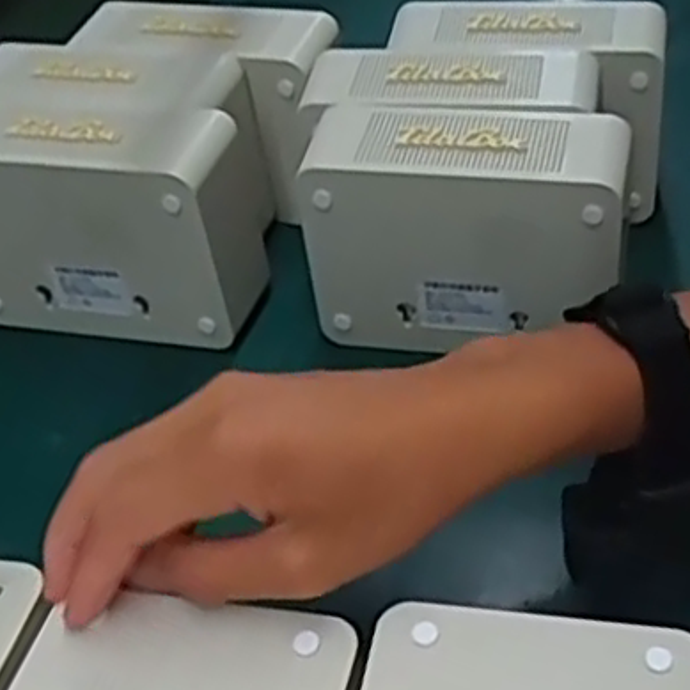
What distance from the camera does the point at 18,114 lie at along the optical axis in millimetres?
506

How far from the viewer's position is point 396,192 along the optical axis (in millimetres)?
451

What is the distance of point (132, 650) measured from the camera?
0.344 m

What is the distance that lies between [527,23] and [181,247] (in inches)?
7.92

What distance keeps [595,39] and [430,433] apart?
26.4cm

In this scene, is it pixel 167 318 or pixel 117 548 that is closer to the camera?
pixel 117 548

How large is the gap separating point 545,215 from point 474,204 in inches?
1.17

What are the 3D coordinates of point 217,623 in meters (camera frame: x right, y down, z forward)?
(-0.040, 0.088, 0.347)

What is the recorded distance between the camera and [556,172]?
429 millimetres

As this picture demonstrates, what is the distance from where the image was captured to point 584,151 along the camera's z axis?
0.438 metres

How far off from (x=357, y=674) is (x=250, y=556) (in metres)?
0.049

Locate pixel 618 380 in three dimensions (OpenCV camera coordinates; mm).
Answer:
(88, 11, 343)

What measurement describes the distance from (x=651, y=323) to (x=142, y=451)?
16.9 cm

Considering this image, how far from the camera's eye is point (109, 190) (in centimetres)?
47.7

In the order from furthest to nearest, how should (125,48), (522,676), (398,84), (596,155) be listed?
(125,48) → (398,84) → (596,155) → (522,676)

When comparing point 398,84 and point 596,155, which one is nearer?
point 596,155

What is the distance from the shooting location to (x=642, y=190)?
0.549 meters

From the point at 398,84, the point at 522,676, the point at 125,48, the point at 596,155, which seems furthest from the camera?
the point at 125,48

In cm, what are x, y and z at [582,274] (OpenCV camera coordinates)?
(10.2, -3.0, 45.6)

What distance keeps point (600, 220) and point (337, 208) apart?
0.112 m

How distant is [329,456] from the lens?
319 millimetres

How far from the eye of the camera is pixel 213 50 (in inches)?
21.25

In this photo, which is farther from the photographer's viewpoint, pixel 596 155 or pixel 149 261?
pixel 149 261
